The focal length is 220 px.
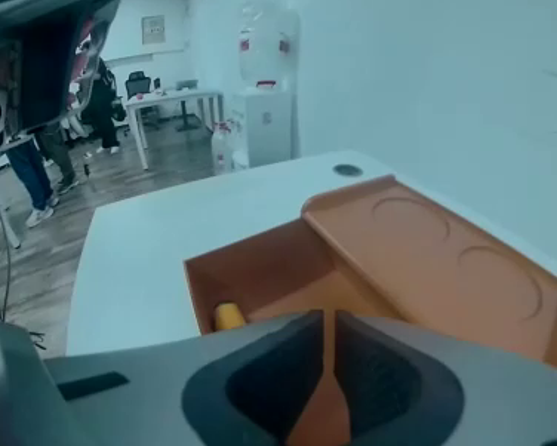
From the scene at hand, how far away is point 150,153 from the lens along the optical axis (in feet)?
10.175

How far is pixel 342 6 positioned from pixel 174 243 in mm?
1019

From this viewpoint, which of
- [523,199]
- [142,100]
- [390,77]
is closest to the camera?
[523,199]

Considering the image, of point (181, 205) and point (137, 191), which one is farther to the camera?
point (137, 191)

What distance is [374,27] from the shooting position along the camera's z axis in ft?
1.845

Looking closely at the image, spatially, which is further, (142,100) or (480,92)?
(142,100)

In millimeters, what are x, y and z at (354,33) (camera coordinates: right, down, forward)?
(256, -730, 645)

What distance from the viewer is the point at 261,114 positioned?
3.810 ft

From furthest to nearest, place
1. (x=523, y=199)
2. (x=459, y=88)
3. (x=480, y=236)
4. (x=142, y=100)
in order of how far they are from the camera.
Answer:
(x=142, y=100) → (x=459, y=88) → (x=523, y=199) → (x=480, y=236)

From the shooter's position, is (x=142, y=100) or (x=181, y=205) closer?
(x=181, y=205)

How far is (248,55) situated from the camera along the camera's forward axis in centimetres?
101.2

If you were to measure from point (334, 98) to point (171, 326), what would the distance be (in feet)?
3.269

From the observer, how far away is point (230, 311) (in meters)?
0.195

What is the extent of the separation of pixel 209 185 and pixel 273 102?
0.920 metres

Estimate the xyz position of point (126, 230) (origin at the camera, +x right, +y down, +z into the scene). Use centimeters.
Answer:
(-24.9, 1.6, 35.0)

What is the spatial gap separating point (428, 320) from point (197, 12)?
14.685ft

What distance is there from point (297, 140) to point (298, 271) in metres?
1.181

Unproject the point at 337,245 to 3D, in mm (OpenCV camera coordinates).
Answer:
(50, 20, 188)

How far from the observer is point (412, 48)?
480 mm

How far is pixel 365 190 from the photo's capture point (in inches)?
9.41

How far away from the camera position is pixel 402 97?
58.6cm

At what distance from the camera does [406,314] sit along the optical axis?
13.3cm

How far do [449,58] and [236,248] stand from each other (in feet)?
2.326
